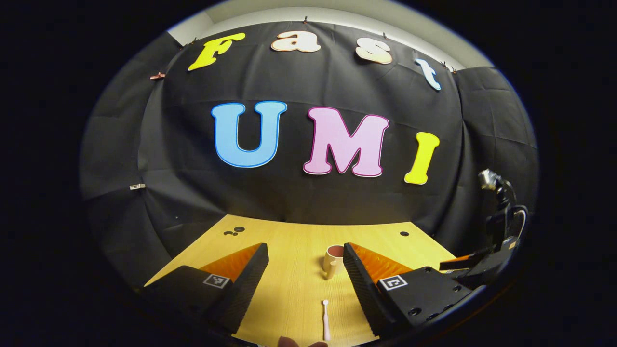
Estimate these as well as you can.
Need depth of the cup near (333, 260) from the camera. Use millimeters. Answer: 382 millimeters
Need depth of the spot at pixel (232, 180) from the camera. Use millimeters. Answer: 648 millimeters
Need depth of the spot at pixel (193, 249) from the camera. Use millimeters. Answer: 398 millimeters
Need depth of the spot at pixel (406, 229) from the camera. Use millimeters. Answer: 679 millimeters
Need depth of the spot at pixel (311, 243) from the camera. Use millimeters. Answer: 585 millimeters
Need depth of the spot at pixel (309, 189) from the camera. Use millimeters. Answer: 674 millimeters
